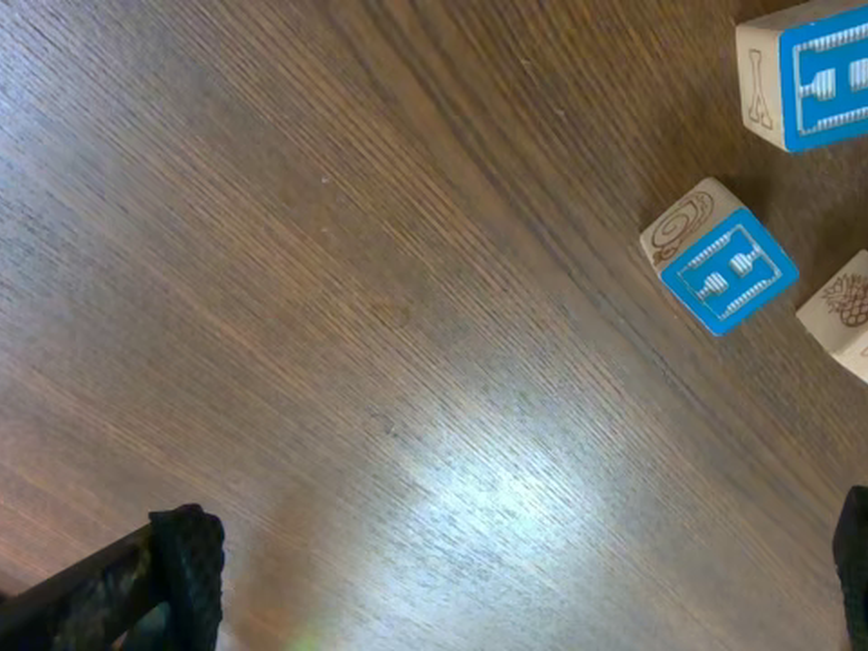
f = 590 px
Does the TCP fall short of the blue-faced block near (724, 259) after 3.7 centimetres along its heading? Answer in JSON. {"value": true}
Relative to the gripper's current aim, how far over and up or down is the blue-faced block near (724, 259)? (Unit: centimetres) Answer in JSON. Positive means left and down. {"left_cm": -6.0, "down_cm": -1.7}
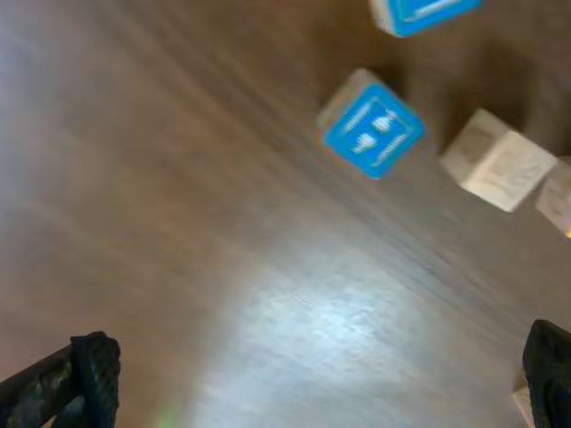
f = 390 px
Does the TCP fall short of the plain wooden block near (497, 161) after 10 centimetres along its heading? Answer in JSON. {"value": false}
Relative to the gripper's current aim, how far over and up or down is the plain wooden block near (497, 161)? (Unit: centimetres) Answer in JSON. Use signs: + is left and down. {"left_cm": -7.9, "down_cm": -2.2}
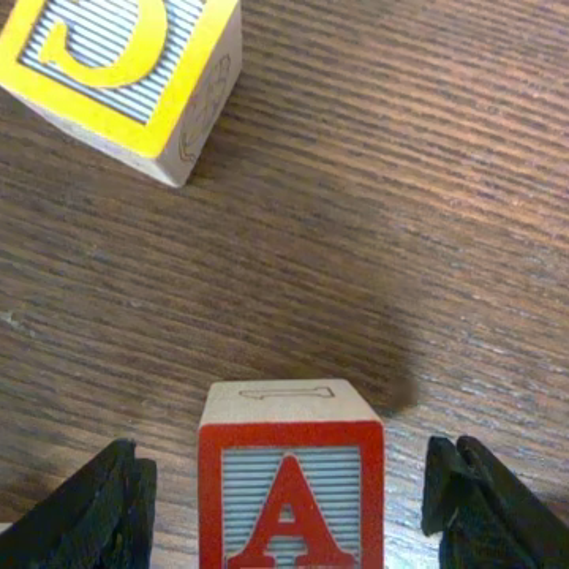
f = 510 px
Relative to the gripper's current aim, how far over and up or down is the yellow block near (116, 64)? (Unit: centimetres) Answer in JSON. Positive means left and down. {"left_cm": 2.3, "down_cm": -6.9}
